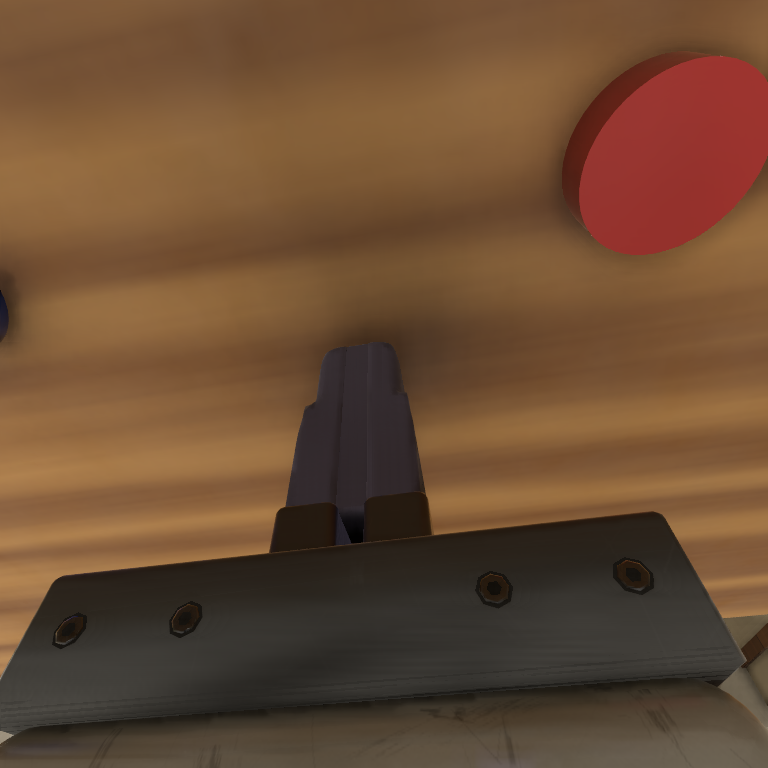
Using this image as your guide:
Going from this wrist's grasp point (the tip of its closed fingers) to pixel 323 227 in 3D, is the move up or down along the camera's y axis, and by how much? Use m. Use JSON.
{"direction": "up", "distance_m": 0.044}

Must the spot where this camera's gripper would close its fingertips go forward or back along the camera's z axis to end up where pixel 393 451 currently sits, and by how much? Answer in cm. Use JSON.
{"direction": "back", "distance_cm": 4.4}

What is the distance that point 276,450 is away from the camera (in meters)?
0.173

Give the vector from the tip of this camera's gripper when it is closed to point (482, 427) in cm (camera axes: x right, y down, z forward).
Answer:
(4.2, 1.3, 3.6)

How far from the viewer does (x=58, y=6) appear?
86 mm

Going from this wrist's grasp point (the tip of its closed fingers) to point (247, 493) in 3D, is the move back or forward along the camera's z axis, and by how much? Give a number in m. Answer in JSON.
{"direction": "forward", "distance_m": 0.060}

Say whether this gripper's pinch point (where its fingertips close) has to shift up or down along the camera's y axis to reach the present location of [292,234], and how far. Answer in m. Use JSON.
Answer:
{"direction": "up", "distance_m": 0.043}

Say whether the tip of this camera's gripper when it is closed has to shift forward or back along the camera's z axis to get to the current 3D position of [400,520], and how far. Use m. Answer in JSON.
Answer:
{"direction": "back", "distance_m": 0.057}

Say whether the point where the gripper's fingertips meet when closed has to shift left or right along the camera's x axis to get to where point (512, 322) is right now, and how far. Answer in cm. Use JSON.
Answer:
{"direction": "right", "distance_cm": 4.4}

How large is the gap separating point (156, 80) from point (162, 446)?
123 mm

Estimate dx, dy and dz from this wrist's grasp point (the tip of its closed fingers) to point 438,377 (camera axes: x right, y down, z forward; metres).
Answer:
(0.023, -0.005, 0.019)

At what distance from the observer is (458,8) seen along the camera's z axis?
0.288 feet

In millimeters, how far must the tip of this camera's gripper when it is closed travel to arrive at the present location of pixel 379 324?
22

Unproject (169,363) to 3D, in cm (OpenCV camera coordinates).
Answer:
(-7.0, -0.7, 14.4)

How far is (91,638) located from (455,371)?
0.116 meters

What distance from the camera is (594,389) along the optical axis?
0.156m

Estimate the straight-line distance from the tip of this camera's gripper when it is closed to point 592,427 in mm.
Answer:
93

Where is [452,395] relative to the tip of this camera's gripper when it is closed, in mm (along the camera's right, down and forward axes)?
(28, 1, 25)

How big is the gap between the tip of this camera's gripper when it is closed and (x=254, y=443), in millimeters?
63
